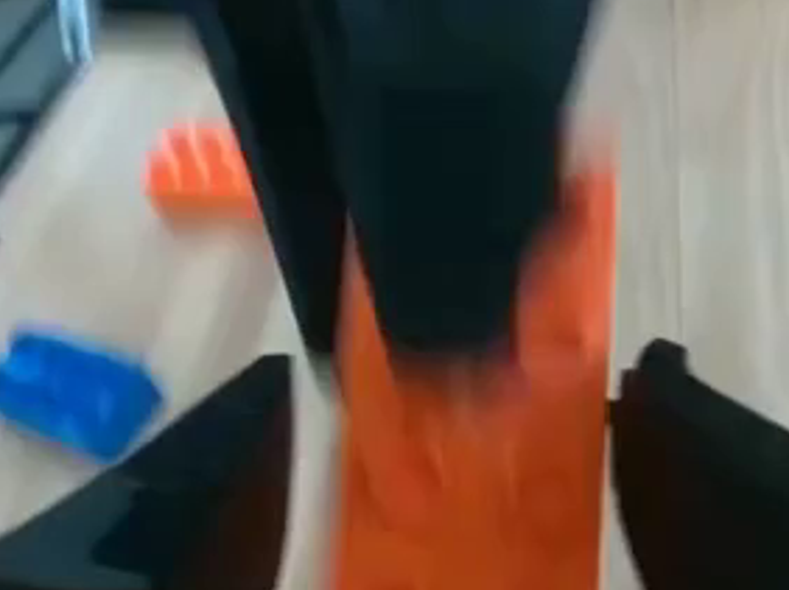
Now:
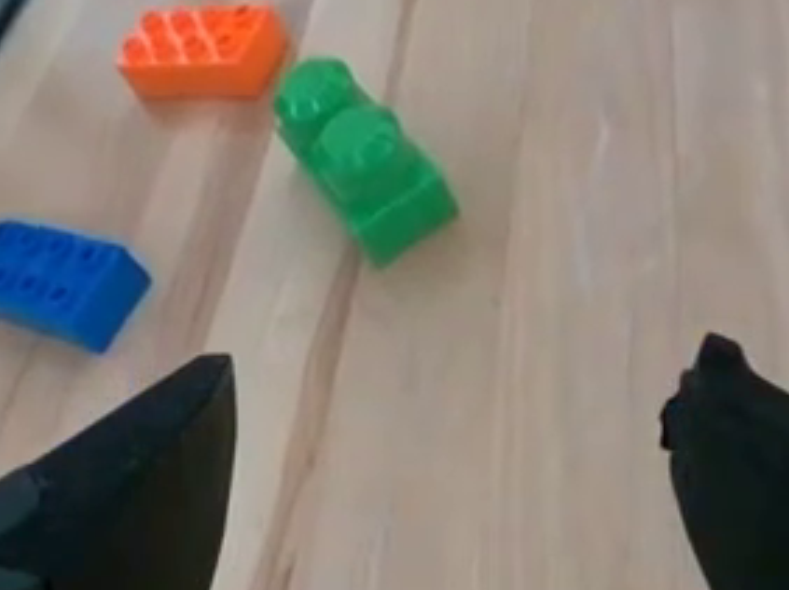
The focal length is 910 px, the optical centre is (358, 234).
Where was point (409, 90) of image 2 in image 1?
hidden
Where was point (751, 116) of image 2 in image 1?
[753, 274]
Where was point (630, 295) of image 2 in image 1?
hidden
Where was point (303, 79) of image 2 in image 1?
hidden
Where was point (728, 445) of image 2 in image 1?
on the gripper
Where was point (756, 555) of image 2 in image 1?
on the gripper
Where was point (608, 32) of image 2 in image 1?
[617, 181]
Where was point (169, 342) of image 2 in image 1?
hidden
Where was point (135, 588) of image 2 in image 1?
on the gripper
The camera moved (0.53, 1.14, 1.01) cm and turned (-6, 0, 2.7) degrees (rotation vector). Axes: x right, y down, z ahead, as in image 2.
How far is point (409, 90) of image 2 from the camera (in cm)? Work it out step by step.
In image 1: hidden, so can't triangulate
Depth by eye ≈ 31.0 cm
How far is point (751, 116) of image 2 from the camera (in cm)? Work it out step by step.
In image 1: (753, 274)
Lens distortion: small
Without the rotation = (753, 274) rotated by (6, 0, -2.7) degrees = (753, 160)
Shift in y = 160 − 116 = 44 px
Pixels from centre = 160 − 234 = -74 px
Depth = (focal length × move down − pixels from centre × move ahead) ÷ shift = (910 × 1.14 − (-74) × 1.01) ÷ 44 = (1037.4 − (-74.74)) ÷ 44 = 1112.14 ÷ 44 = 25.3 cm
